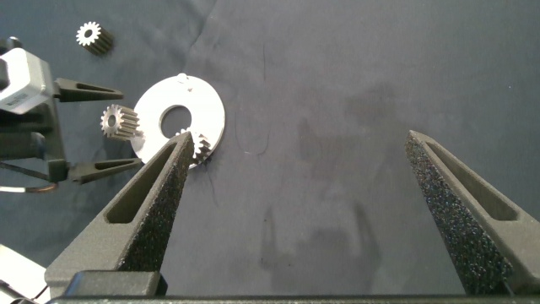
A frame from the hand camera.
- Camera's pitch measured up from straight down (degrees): 17 deg
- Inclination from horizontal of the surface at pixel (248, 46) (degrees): 0 deg
